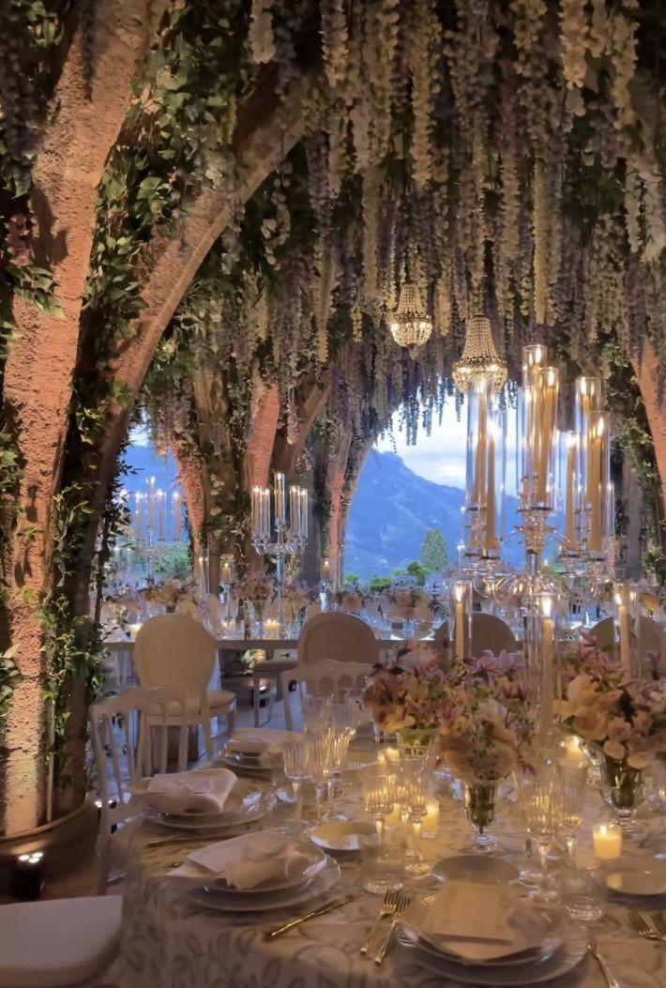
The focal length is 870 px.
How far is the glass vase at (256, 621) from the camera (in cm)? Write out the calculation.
Edge pixels: (256, 600), (254, 638)
True span ≈ 26.2 cm
Span in pixels = √((256 - 254)² + (638 - 600)²) = 38 px
Distance = focal length × true span / span in pixels = 870 × 26.2 / 38 = 599.8 cm
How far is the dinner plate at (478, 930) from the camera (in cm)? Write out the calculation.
Edge pixels: (410, 904), (553, 952)
True span ≈ 21.2 cm
Span in pixels = √((553 - 410)² + (952 - 904)²) = 151 px
Distance = focal length × true span / span in pixels = 870 × 21.2 / 151 = 122.1 cm
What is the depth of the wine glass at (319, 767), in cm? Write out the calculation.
Edge pixels: (317, 733), (323, 818)
True span ≈ 17.6 cm
Span in pixels = √((323 - 317)² + (818 - 733)²) = 85 px
Distance = focal length × true span / span in pixels = 870 × 17.6 / 85 = 180.1 cm
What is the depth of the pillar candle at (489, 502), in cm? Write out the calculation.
Edge pixels: (491, 437), (488, 554)
True span ≈ 36.3 cm
Span in pixels = √((491 - 488)² + (554 - 437)²) = 117 px
Distance = focal length × true span / span in pixels = 870 × 36.3 / 117 = 269.9 cm
